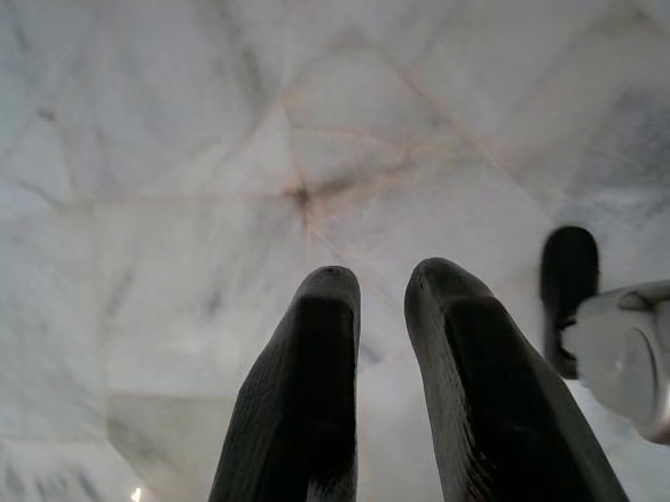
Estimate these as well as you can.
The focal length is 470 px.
[request] what is distance of point x=78, y=321 to the camera
No need to be exact. Say it as you would aloud.
[reply] Eighty-seven centimetres
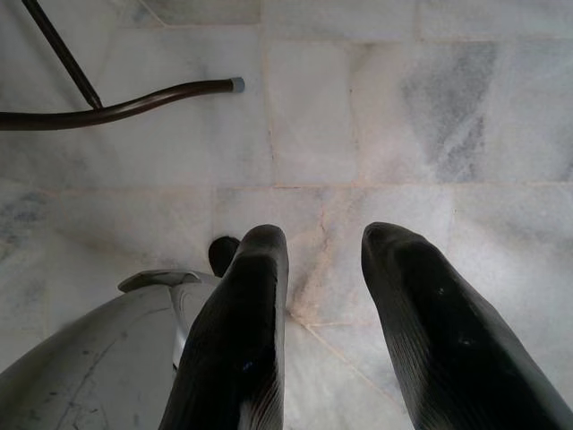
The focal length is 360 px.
[request] what is distance of point x=552, y=349 to the camera
No need to be exact. Say it as you would aloud.
[reply] Sixty-four centimetres
